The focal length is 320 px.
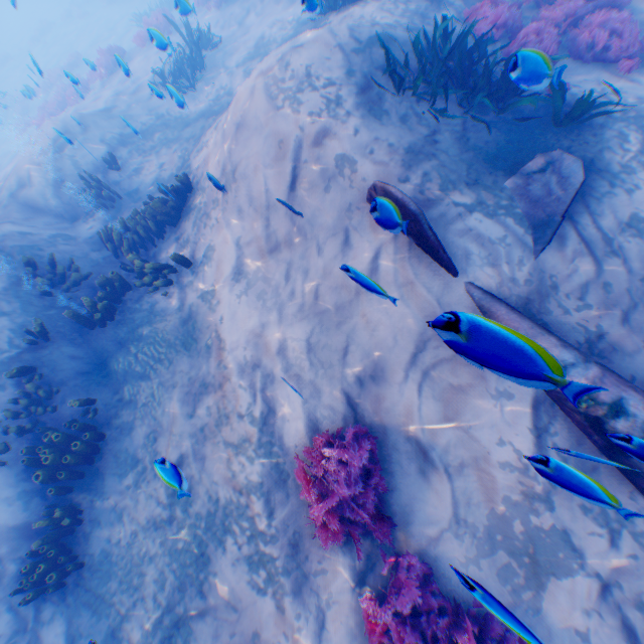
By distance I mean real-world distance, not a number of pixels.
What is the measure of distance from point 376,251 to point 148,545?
6.19 meters

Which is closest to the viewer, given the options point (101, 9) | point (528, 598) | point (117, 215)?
point (528, 598)

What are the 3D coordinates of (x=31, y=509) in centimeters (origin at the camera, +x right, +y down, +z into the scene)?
(-532, 344, 591)

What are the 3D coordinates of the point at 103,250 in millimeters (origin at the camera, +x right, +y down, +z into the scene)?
(-5549, -1824, 8164)

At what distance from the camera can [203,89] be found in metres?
12.0

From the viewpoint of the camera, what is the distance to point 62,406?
21.2ft

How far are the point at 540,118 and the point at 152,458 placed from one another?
9.17m

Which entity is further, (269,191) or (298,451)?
(269,191)

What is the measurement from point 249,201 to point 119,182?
19.3 ft

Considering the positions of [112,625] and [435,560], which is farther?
[112,625]

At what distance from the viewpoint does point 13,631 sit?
17.4ft

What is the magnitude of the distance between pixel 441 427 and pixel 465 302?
1.86 meters

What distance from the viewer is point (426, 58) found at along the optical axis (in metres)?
5.42

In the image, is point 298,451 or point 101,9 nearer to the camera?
point 298,451

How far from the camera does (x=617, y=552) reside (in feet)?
12.9

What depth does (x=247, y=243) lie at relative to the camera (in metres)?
6.43

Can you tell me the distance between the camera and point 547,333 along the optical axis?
4.36m

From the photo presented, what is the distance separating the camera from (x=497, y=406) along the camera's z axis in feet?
14.9

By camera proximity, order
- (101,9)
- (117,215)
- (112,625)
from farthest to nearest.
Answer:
(101,9)
(117,215)
(112,625)

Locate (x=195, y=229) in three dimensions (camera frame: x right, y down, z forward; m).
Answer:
(-2.89, -2.11, 7.37)

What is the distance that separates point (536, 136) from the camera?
18.9ft

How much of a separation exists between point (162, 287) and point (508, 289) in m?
6.90

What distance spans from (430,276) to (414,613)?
440 centimetres
